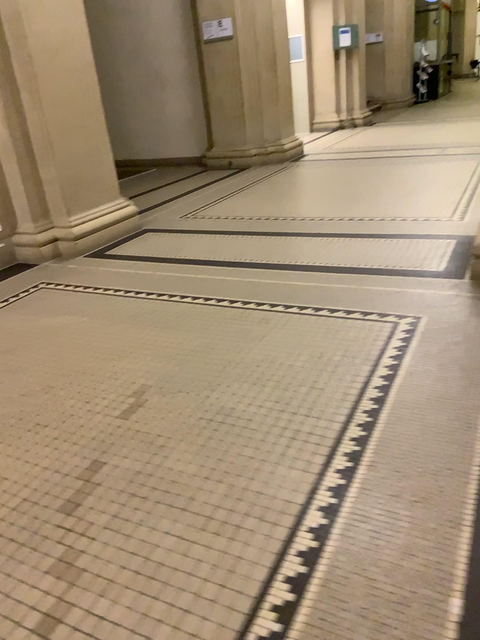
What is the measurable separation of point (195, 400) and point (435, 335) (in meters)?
1.06

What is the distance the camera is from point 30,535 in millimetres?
1470

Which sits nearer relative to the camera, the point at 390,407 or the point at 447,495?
the point at 447,495

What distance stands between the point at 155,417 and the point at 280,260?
1777mm

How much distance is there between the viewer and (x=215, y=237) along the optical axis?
4113 mm

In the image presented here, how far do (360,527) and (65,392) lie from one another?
131 cm

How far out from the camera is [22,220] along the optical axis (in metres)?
3.93

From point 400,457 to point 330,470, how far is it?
8.5 inches

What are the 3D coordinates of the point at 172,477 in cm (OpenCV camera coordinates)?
(-20, 50, 161)

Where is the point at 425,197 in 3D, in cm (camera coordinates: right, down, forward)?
(158, -98, 451)

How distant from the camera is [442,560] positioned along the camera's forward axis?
1.25 metres

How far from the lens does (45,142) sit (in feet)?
12.6

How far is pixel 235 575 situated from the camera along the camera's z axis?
1270mm

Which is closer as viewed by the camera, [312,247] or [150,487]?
[150,487]

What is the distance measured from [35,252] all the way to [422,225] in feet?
9.35

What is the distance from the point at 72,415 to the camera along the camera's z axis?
2.00m

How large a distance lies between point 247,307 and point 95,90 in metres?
2.29

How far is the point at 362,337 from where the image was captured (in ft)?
7.60

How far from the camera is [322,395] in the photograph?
6.36 ft

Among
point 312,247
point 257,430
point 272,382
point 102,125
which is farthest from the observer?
point 102,125

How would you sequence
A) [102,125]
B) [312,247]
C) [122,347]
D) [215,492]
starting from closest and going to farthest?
[215,492]
[122,347]
[312,247]
[102,125]

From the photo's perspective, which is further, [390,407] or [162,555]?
[390,407]

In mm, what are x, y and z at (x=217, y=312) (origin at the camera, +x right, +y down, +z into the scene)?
(-111, -3, 2758)
